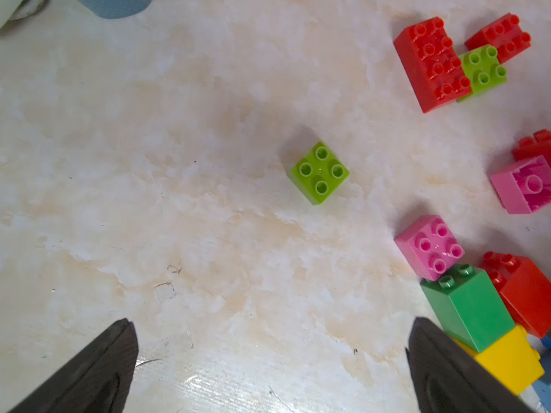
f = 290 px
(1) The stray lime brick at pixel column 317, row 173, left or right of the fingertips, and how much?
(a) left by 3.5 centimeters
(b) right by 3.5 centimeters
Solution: b
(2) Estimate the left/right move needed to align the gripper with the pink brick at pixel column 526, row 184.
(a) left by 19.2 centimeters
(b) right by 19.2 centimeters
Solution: b
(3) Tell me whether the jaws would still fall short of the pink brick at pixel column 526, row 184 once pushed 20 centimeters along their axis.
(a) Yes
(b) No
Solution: b
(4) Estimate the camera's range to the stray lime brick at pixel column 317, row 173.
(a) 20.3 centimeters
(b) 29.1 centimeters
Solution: a
